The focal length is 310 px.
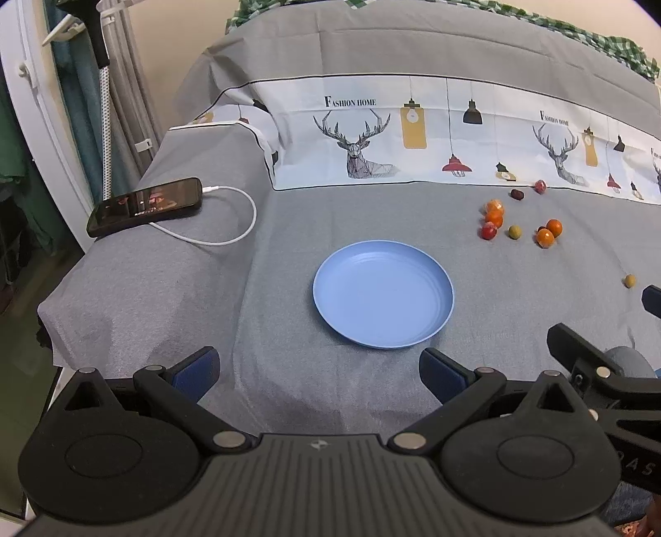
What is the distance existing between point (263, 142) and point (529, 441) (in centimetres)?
64.6

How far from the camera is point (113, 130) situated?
2.227ft

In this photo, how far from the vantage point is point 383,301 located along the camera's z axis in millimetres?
429

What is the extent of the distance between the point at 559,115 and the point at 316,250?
83.2 cm

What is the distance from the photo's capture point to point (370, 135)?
701mm

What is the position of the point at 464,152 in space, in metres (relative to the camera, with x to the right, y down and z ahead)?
(0.368, -0.318, 0.689)

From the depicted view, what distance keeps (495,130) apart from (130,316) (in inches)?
34.47

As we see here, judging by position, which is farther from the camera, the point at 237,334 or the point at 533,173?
the point at 533,173

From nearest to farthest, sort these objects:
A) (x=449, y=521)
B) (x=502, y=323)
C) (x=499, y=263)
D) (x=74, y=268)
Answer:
(x=449, y=521) < (x=74, y=268) < (x=502, y=323) < (x=499, y=263)

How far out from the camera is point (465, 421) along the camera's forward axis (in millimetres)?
66

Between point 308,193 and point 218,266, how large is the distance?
346mm

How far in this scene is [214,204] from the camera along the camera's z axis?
38.9 cm

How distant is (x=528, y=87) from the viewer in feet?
1.922

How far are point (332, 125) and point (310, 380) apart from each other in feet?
1.969

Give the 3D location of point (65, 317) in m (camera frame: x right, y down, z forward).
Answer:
(-0.274, 0.045, 0.242)

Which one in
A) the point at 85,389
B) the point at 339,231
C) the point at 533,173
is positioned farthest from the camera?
the point at 533,173

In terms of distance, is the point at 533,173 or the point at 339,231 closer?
the point at 339,231

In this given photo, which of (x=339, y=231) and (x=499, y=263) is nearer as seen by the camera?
(x=499, y=263)

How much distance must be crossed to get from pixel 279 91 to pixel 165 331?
24.57 inches

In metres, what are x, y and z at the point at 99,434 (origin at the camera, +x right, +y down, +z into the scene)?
(-0.051, 0.037, 0.050)

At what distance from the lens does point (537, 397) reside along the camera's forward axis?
0.068m

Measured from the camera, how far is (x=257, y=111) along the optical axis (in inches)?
24.95

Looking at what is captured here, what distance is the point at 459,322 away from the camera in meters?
0.397
